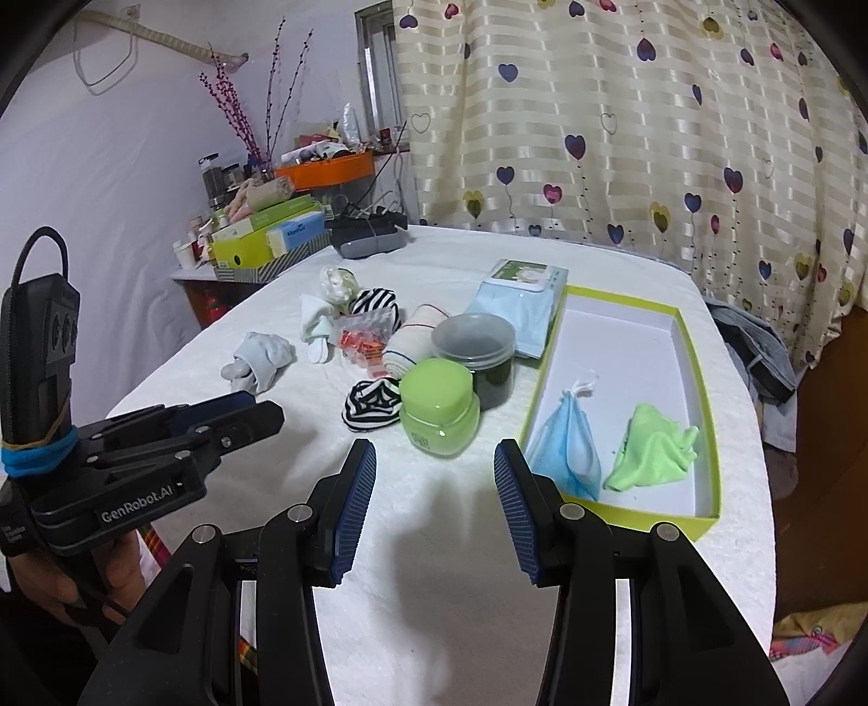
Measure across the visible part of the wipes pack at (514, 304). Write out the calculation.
True size: about 7.8 cm
Endpoints: (476, 292), (553, 317)
Size in pixels = sqrt((553 - 476)^2 + (317 - 292)^2) = 81 px
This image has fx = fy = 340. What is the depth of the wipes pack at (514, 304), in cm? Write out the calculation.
Distance = focal length * true size / size in pixels = 340 * 7.8 / 81 = 32.7 cm
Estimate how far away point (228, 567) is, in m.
0.06
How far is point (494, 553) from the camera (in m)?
0.18
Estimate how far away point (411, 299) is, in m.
0.46
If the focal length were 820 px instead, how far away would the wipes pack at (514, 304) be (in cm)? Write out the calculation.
Distance = focal length * true size / size in pixels = 820 * 7.8 / 81 = 79.0 cm
